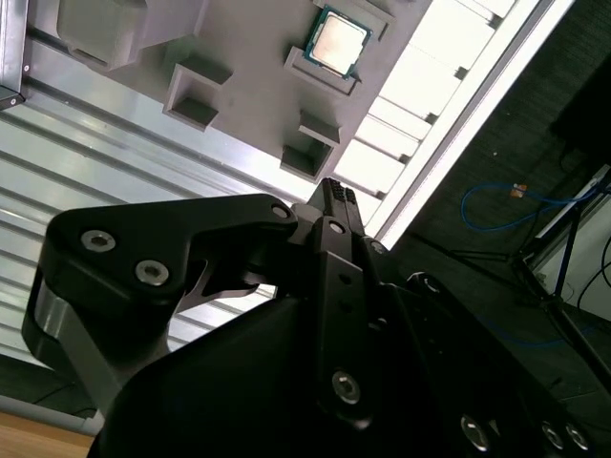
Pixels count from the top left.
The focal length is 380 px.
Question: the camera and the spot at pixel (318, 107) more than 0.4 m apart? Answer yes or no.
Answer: no

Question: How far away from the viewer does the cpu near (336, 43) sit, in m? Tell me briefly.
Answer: Looks like 0.265 m.

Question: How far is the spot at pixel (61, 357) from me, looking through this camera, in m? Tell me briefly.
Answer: Approximately 0.080 m.

